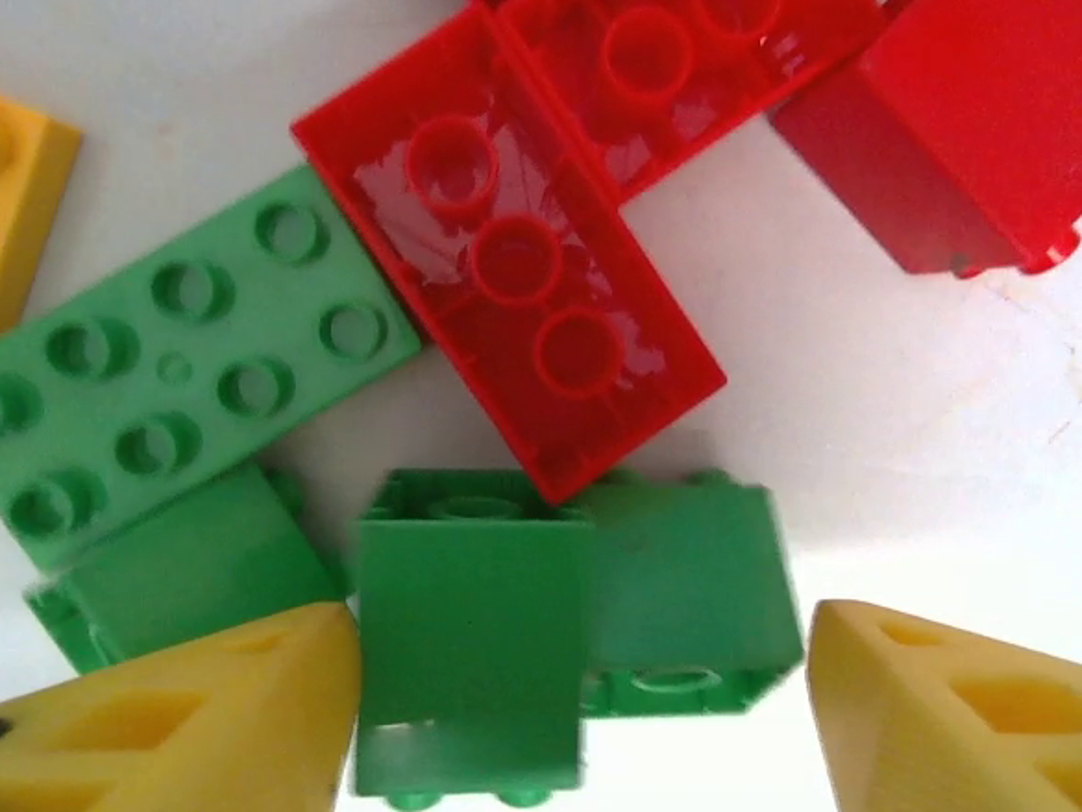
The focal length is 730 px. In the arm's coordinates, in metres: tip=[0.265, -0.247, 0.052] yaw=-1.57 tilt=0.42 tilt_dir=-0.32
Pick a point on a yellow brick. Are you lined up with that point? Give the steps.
Yellow brick: at (26, 148)
Going straight down, the gripper lands at: (575, 623)
Gap right in the image ≈ -0.079 m
Gap up in the image ≈ 0.068 m
Image right, in the arm's axes = (cos(yaw), sin(yaw)) = (cos(-1.57), sin(-1.57)) = (0.001, -1.000)
Image up, in the arm's axes = (-sin(yaw), cos(yaw)) = (1.000, 0.001)
Move = gap right · image right + gap up · image up = -0.079 · (0.001, -1.000) + 0.068 · (1.000, 0.001) = (0.068, 0.079) m
Goal = tip + move = (0.265, -0.247) + (0.068, 0.079) = (0.333, -0.168) m
Distance to move = √(0.068² + 0.079²) = 0.104 m
Lined up (within 0.02 m)? 0.104 ≥ 0.02, so no
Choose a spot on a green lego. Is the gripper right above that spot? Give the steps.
Green lego: at (180, 365)
Going straight down, the gripper lands at: (575, 623)
Gap right in the image ≈ -0.054 m
Gap up in the image ≈ 0.036 m
Image right, in the arm's axes = (cos(yaw), sin(yaw)) = (cos(-1.57), sin(-1.57)) = (0.001, -1.000)
Image up, in the arm's axes = (-sin(yaw), cos(yaw)) = (1.000, 0.001)
Move = gap right · image right + gap up · image up = -0.054 · (0.001, -1.000) + 0.036 · (1.000, 0.001) = (0.036, 0.054) m
Goal = tip + move = (0.265, -0.247) + (0.036, 0.054) = (0.301, -0.193) m
Distance to move = √(0.036² + 0.054²) = 0.065 m
Lined up (within 0.02 m)? 0.065 ≥ 0.02, so no
